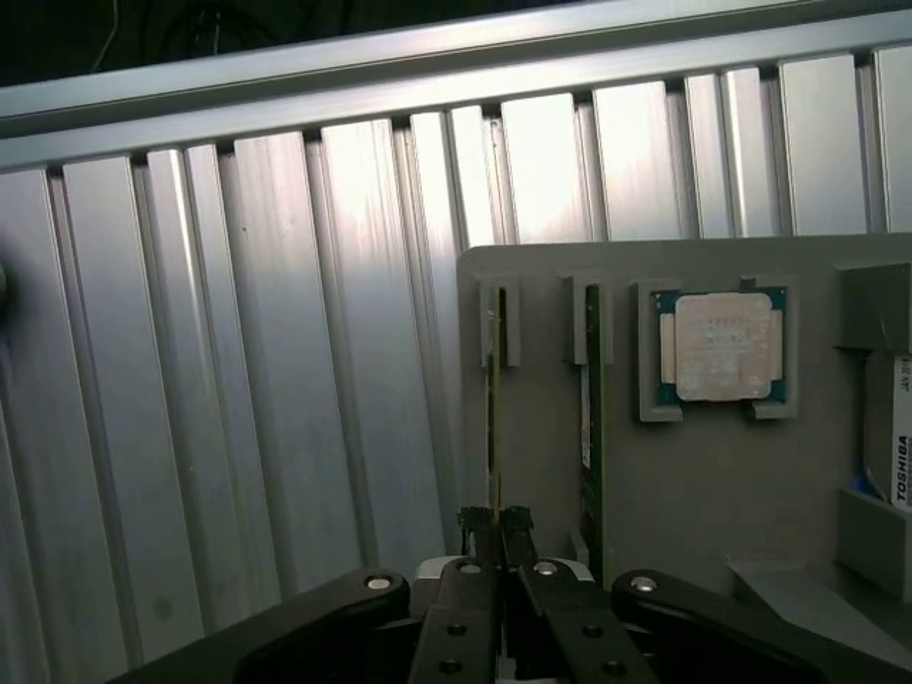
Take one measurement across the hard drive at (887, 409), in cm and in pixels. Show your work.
True size ≈ 5.9 cm
Edges: (887, 352), (887, 502)
Apparent size = 502 - 352 = 150 px
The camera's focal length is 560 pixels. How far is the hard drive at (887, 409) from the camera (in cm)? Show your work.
Depth = focal length * true size / apparent size = 560 * 5.9 / 150 = 22.0 cm
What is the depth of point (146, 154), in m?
0.253
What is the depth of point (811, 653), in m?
0.079
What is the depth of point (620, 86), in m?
0.243
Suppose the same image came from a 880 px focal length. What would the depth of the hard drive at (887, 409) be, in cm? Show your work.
Depth = focal length * true size / apparent size = 880 * 5.9 / 150 = 34.6 cm
